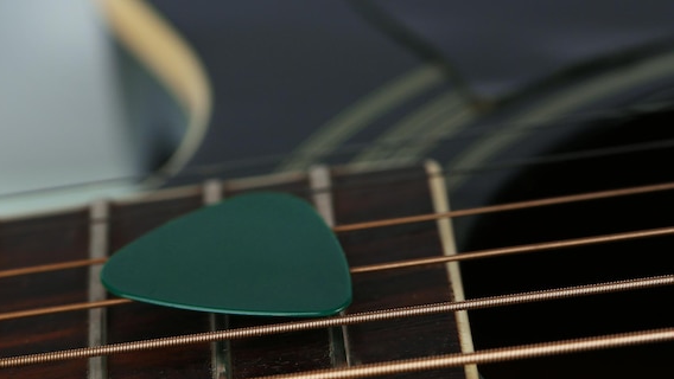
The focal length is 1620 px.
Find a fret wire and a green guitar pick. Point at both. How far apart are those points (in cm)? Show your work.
Fret wire: at (220, 349), depth ≈ 19.5 cm
Green guitar pick: at (239, 259), depth ≈ 20.3 cm
Offset in the image plane ≈ 1.1 cm
Depth offset = 20.3 - 19.5 = 0.8 cm
Total distance = √(offset in the image plane² + depth offset²) = √(1.1² + 0.8²) = 1.4 cm
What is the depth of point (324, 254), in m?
0.204
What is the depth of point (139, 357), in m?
0.197
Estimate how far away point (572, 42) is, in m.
0.247
